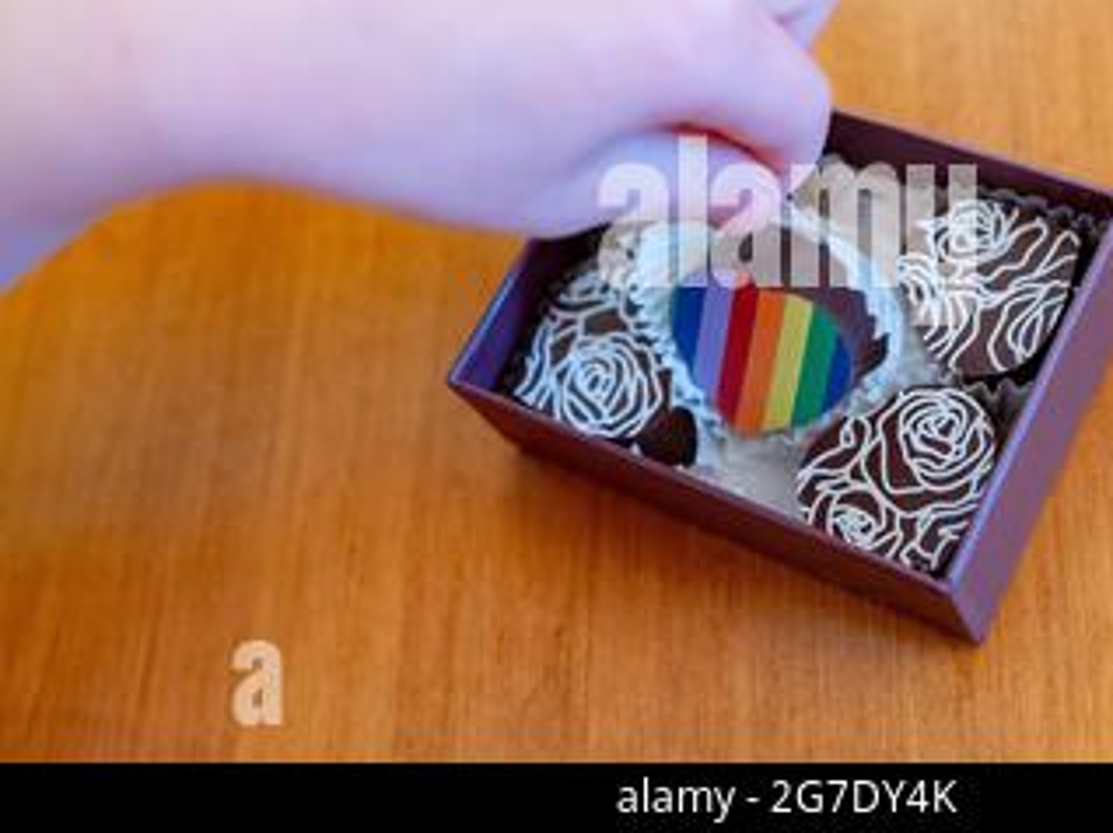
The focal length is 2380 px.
Is the open chocolate box's width under 4.8cm?
a. No
b. Yes
a

